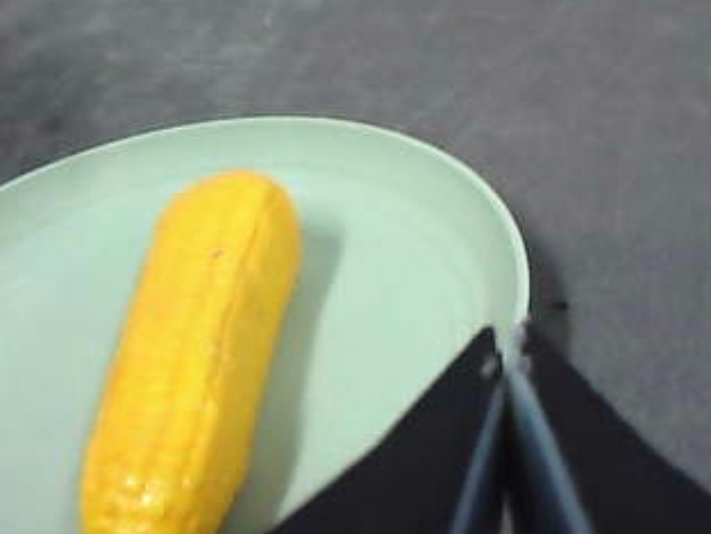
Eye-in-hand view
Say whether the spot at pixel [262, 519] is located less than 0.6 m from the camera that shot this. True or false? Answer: true
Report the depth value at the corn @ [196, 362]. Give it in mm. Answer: 267 mm
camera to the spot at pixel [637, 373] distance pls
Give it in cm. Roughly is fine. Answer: 29 cm
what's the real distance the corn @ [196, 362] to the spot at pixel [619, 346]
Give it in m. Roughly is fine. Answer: 0.12 m
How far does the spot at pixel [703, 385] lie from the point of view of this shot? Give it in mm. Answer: 279 mm
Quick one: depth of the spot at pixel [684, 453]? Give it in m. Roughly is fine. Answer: 0.26 m
